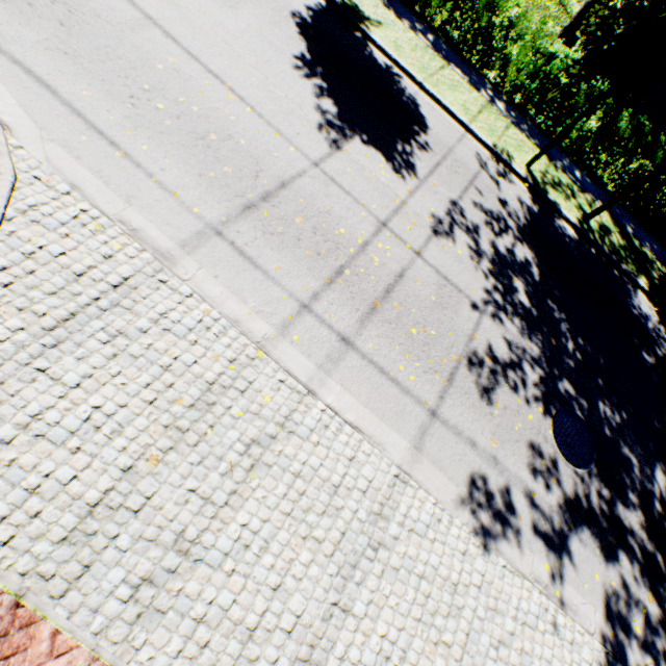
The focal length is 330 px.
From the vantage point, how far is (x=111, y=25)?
5.98 metres

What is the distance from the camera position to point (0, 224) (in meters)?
4.03

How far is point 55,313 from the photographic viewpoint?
3.92m

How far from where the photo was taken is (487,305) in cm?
698

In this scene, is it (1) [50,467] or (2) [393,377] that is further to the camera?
(2) [393,377]

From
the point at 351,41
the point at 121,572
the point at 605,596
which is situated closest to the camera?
the point at 121,572

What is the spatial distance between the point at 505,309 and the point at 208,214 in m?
6.12

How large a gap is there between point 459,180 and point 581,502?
24.2ft

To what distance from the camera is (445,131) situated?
9.07 metres

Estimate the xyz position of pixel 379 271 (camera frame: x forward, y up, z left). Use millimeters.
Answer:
(6176, 1148, -859)

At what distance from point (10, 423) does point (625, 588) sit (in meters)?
9.14

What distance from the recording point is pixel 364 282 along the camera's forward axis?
5938 millimetres

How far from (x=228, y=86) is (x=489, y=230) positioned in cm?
646

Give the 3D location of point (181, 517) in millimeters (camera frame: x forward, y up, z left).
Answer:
(3652, -2026, 1661)

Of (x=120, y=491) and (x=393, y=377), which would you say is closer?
(x=120, y=491)

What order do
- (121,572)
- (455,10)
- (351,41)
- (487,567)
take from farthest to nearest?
(455,10)
(351,41)
(487,567)
(121,572)

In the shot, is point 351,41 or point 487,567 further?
point 351,41

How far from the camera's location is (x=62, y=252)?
420cm

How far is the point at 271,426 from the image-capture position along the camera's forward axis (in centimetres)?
436

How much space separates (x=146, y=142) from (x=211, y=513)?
5556mm

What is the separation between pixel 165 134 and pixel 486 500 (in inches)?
309

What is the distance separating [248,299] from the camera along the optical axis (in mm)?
4945

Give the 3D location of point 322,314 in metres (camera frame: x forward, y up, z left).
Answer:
(5.34, 0.29, 0.18)
